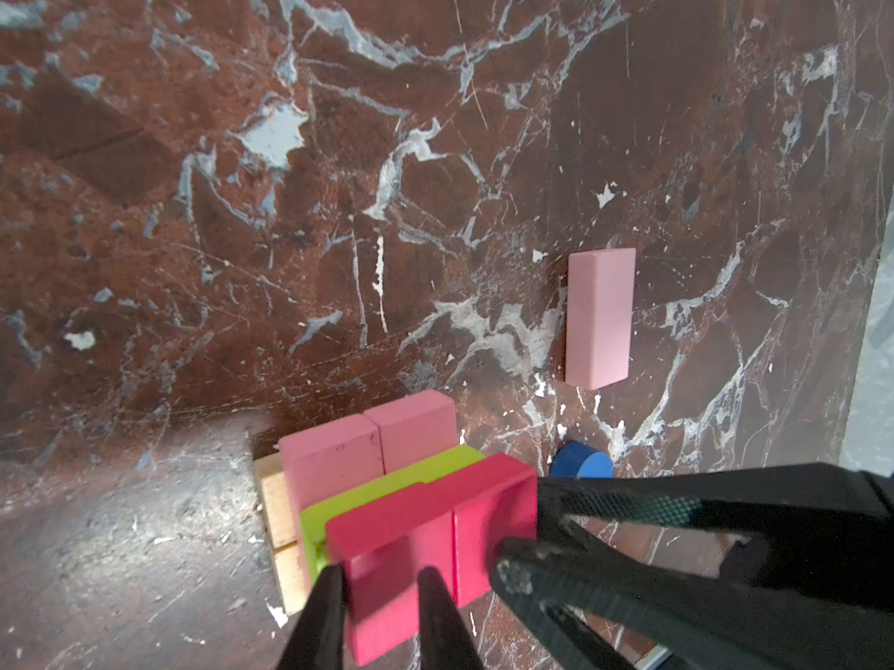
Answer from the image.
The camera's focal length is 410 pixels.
To widen the gap between the pink bar at (601, 272) and the lime-green bar at (427, 471) by nudging only the lime-green bar at (427, 471), which side of the lime-green bar at (427, 471) do you touch, left or right, in the camera's view?
right
Which side of the pink bar at (601, 272) do I put my fingers on to slide it farther from the gripper, right or left, in the camera view?
left
